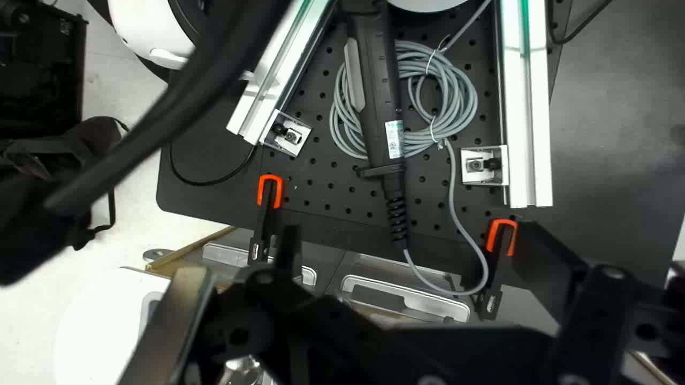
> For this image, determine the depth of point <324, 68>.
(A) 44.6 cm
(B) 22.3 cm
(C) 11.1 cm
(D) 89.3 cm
A
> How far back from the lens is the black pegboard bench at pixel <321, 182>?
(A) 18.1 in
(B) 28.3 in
A
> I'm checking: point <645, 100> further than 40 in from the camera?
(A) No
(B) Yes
A
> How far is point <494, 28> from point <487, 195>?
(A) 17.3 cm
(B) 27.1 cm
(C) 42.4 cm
A
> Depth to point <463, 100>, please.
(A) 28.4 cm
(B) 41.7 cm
B
